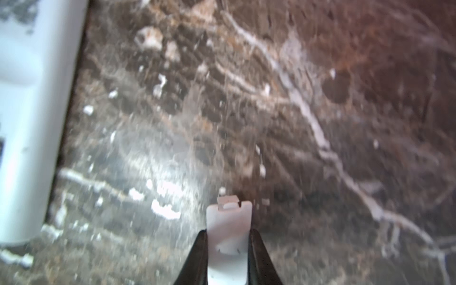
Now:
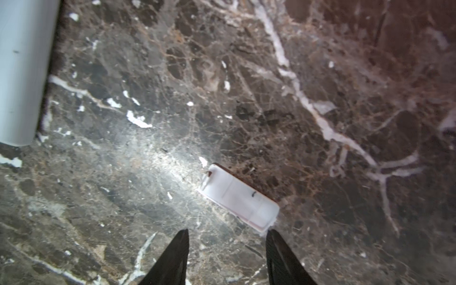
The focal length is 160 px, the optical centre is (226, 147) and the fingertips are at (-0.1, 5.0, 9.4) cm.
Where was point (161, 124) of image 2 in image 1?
[190, 211]
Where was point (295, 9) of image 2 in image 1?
[333, 91]
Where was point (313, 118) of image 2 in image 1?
[359, 198]
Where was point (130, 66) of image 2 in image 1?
[154, 155]
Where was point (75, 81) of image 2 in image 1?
[92, 172]
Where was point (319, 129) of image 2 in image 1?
[367, 208]
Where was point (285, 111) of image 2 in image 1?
[328, 193]
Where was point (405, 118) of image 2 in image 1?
out of view
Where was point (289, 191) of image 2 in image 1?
[338, 273]
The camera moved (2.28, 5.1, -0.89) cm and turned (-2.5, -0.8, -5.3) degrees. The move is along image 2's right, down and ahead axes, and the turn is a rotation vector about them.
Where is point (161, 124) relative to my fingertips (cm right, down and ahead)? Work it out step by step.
In image 1: (190, 211)
Lens distortion: small
Without the rotation = (190, 211) rotated by (2.5, 0.8, 5.3) degrees = (188, 199)
Disparity in y = 199 - 124 = 75 px
Pixels from centre = 199 - 147 = 52 px
Depth = (focal length · move down - pixels from centre · move ahead) / disparity = (160 · 5.1 - 52 · (-0.89)) / 75 = (816 - (-46.28)) / 75 = 862.28 / 75 = 11.5 cm
Right of the camera = (x - centre x) · depth / focal length = (161 - 226) · 11.5 / 160 = -4.7 cm
Down from the camera = (y - centre y) · depth / focal length = (124 - 147) · 11.5 / 160 = -1.7 cm
From the fingertips = (right, down, depth) - fingertips = (-4.7, -1.7, 11.5) - (-0.1, 5.0, 9.4) = (-4.6, -6.7, 2.1) cm
Between the fingers? no
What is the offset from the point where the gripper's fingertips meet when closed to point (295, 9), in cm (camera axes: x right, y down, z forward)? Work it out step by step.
In image 1: (333, 91)
Lens distortion: small
Without the rotation = (333, 91) rotated by (2.5, 0.8, 5.3) degrees = (343, 93)
Disparity in y = 93 - 9 = 84 px
Pixels from centre = 93 - 147 = -54 px
Depth = (focal length · move down - pixels from centre · move ahead) / disparity = (160 · 5.1 - (-54) · (-0.89)) / 84 = (816 - 48.06) / 84 = 767.94 / 84 = 9.1 cm
Right of the camera ≈ 4.0 cm
Down from the camera ≈ -7.4 cm
From the fingertips = (right, down, depth) - fingertips = (4.0, -7.4, 9.1) - (-0.1, 5.0, 9.4) = (4.1, -12.4, -0.3) cm
Between the fingers? no
